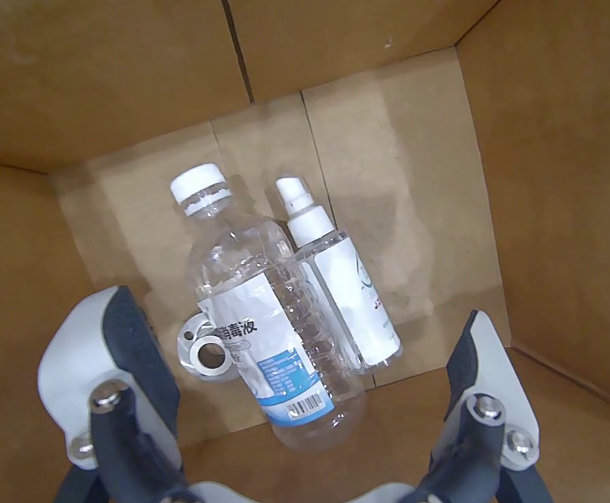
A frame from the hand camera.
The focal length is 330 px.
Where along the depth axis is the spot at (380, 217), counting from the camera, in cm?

24.4 centimetres.

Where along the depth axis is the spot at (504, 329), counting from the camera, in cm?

25.1 centimetres.

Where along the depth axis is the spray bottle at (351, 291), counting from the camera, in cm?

20.5 centimetres.

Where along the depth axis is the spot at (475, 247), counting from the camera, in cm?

24.7 centimetres.

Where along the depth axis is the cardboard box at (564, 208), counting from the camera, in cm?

17.4 centimetres.

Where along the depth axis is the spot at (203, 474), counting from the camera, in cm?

20.5 centimetres.

